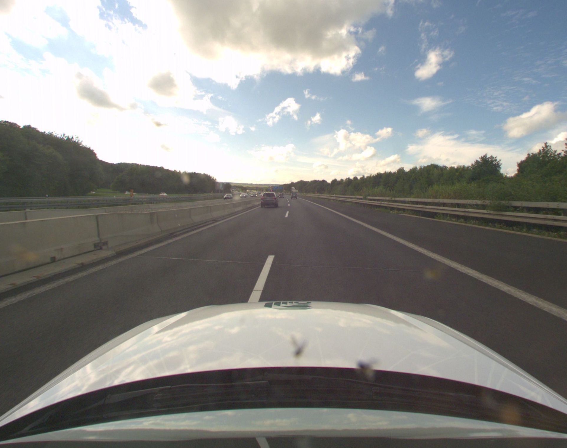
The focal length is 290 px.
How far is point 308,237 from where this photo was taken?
10.3 m

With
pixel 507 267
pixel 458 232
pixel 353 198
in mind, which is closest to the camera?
pixel 507 267

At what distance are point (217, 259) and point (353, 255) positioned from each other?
326 centimetres

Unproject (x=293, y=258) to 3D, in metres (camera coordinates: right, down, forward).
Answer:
(0.25, 0.77, 6.97)

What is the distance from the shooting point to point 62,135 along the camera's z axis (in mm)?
71690

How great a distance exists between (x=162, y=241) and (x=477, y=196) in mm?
13435

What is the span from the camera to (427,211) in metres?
17.5

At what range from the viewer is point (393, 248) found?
778cm

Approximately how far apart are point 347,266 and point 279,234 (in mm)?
5131

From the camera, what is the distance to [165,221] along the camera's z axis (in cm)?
1192

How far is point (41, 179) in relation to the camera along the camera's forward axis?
5562 centimetres

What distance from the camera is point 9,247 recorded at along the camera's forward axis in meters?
5.37

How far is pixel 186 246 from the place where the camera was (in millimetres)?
8763

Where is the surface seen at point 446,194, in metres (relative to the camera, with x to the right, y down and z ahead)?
(8.76, -1.57, 15.28)

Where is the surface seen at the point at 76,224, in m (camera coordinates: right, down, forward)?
(-5.01, 0.00, 6.99)

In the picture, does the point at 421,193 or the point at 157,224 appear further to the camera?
the point at 421,193

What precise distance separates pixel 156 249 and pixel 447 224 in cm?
1217

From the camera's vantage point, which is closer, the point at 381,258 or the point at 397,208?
the point at 381,258

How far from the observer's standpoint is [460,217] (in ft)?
49.3

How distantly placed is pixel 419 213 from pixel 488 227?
7620mm

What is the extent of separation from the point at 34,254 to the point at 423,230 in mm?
11714

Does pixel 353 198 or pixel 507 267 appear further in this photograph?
pixel 353 198

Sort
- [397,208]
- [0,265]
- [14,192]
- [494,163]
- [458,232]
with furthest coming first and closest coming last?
[14,192]
[494,163]
[397,208]
[458,232]
[0,265]
